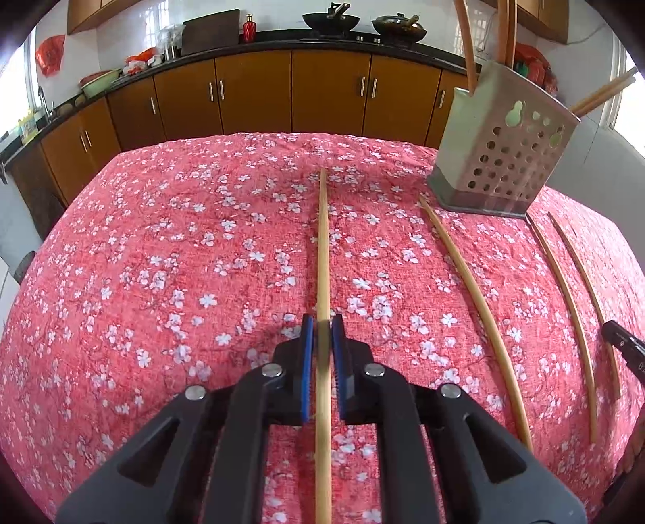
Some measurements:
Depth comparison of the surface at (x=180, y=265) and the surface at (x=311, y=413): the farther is the surface at (x=180, y=265).
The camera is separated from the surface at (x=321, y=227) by 17.2 centimeters.
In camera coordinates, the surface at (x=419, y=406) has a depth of 6.4 centimeters.
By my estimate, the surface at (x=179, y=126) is 106.9 centimeters from the camera.
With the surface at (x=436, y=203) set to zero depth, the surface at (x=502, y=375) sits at -10.1 centimeters.
